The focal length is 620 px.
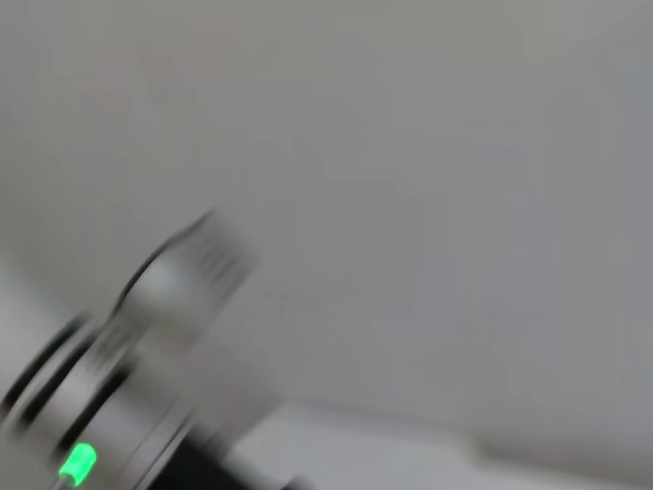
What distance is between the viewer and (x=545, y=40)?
359 mm

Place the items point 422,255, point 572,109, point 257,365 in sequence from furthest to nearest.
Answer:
point 257,365, point 422,255, point 572,109

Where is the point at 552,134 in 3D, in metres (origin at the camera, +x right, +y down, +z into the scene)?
(0.136, -0.070, 0.387)

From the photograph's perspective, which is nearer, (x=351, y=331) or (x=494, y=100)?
(x=494, y=100)

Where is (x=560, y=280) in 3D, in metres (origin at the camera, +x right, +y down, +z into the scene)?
(0.161, 0.024, 0.441)

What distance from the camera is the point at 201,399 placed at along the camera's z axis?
3.222 ft

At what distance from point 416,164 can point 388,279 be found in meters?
0.13

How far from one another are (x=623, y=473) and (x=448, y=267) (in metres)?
0.21

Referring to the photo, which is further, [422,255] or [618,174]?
[422,255]

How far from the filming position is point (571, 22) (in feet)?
1.13

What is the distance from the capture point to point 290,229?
2.046 ft

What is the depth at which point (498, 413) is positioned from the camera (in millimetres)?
559

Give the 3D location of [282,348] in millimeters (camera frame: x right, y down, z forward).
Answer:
(-62, 124, 751)

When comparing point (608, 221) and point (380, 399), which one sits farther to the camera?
point (380, 399)

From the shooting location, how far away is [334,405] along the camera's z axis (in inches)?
29.22

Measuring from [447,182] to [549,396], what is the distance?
19.8cm

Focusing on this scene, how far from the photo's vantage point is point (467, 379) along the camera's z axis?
0.56 m

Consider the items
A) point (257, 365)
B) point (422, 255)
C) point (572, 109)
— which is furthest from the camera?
point (257, 365)

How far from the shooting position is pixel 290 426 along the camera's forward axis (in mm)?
896

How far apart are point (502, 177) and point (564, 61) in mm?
91

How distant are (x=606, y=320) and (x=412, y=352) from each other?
0.20 meters

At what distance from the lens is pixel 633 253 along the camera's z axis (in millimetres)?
395

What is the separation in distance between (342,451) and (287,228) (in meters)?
0.32
